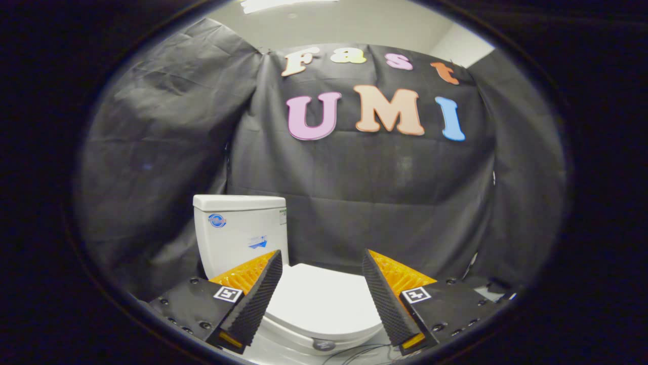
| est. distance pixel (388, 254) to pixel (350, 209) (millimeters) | 325 |
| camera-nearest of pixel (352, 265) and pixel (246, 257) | pixel (246, 257) |
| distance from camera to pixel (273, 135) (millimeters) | 795 |
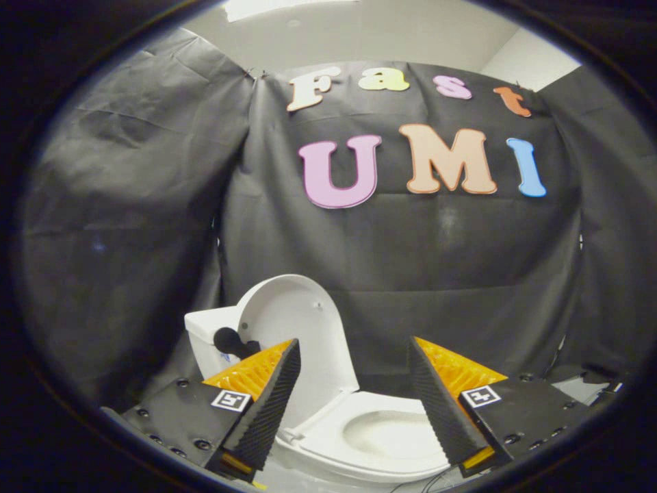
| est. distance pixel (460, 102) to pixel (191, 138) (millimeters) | 1039 |
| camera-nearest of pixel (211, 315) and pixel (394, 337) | pixel (211, 315) |
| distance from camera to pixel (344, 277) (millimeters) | 726 |
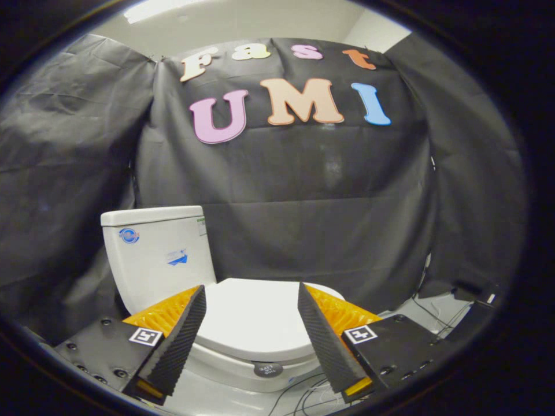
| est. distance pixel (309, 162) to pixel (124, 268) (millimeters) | 757 |
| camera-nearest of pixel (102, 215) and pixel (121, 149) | pixel (102, 215) |
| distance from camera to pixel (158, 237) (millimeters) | 423 |
